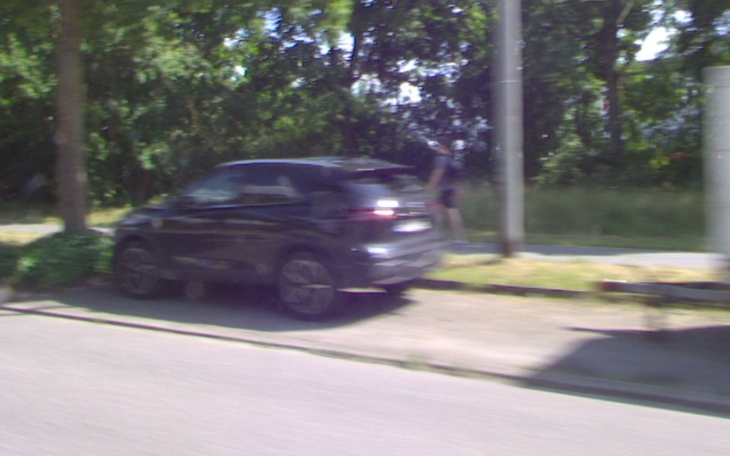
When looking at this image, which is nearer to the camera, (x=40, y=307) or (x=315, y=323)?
(x=315, y=323)

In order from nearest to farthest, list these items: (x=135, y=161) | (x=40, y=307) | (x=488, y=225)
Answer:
(x=40, y=307) → (x=488, y=225) → (x=135, y=161)

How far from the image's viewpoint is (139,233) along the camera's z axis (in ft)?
32.9

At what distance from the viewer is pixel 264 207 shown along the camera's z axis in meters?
8.98

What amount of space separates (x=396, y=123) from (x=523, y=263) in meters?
22.5

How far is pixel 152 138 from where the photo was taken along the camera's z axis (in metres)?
24.2

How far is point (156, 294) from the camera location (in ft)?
33.1

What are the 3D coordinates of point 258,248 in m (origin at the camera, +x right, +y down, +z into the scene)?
(-1.14, 0.20, 8.94)

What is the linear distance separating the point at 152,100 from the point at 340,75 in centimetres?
690

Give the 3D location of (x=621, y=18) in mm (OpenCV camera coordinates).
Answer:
(8729, -6827, 26982)

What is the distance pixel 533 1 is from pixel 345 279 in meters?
21.7

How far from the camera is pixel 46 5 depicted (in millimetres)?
13918

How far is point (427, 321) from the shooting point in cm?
844

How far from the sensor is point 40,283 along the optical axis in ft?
36.8

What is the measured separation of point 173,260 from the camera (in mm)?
9733

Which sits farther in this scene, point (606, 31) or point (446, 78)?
point (446, 78)

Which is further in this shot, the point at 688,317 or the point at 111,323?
the point at 111,323

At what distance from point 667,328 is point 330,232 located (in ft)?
11.2

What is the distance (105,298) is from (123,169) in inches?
597

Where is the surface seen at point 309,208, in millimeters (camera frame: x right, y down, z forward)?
(-571, -198, 8581)

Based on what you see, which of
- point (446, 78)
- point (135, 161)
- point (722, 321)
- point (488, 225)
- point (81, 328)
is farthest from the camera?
point (446, 78)

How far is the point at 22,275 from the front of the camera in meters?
11.3

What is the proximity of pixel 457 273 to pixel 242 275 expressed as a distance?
2.91 metres
